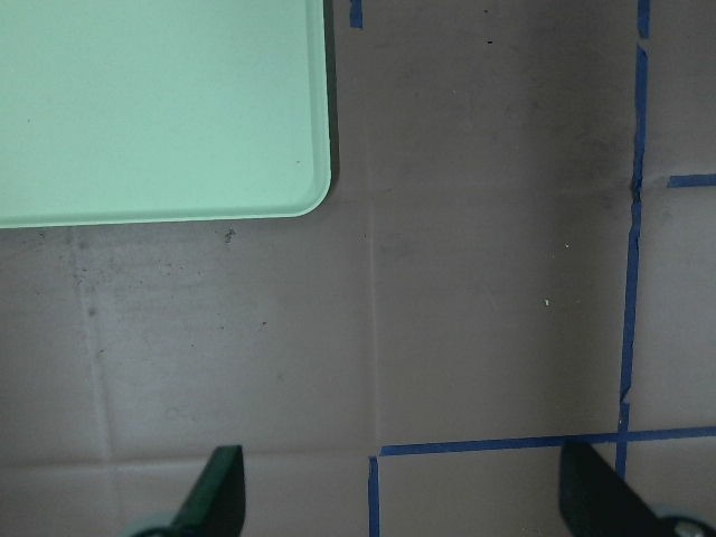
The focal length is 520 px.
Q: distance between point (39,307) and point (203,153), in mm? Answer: They're about 199 mm apart.
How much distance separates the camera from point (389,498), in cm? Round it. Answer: 50 cm or so.
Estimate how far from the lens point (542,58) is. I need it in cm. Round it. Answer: I'd say 43 cm.
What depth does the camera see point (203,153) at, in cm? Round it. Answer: Close to 43 cm.
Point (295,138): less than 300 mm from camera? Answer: Nope
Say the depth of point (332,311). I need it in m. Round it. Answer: The depth is 0.46 m.
